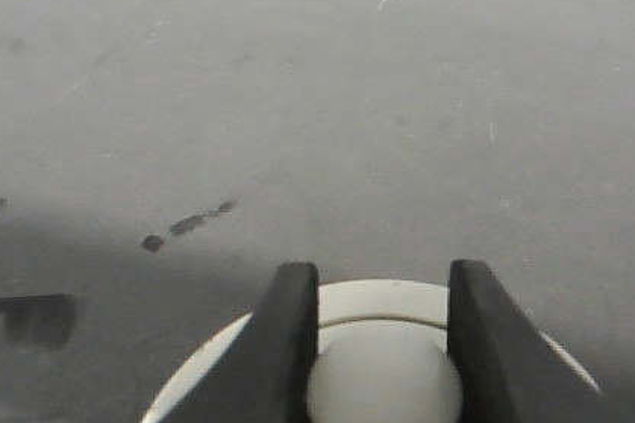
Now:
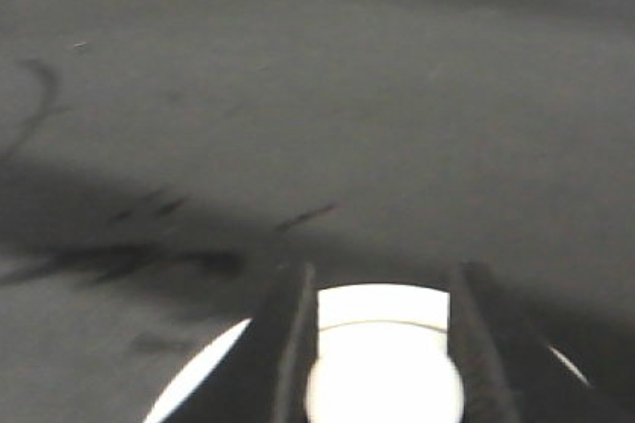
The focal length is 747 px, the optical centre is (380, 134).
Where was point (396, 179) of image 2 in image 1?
[330, 155]
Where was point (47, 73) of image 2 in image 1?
out of view
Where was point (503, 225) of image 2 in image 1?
[492, 221]
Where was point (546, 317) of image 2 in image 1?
hidden
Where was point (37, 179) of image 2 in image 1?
out of view
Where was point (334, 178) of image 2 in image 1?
[237, 157]
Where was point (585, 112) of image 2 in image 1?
[592, 44]
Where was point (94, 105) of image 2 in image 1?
out of view
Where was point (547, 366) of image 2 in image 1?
on the gripper
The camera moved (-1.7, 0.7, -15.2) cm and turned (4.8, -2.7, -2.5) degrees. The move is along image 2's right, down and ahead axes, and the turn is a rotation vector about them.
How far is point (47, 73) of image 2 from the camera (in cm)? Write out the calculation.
Same point in image 1: out of view, so can't triangulate
Depth ≈ 58.3 cm
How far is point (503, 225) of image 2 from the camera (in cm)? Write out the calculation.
Same point in image 1: (492, 221)
Lens distortion: small
Without the rotation = (492, 221) rotated by (-4.8, 2.7, 2.5) degrees = (525, 292)
Shift in y = 292 - 225 = 67 px
Pixels from centre = 292 - 134 = 158 px
Depth = (focal length × move down - pixels from centre × move ahead) / shift = (747 × 0.7 - 158 × (-15.2)) / 67 = (522.9 - (-2401.6)) / 67 = 2924.5 / 67 = 43.6 cm
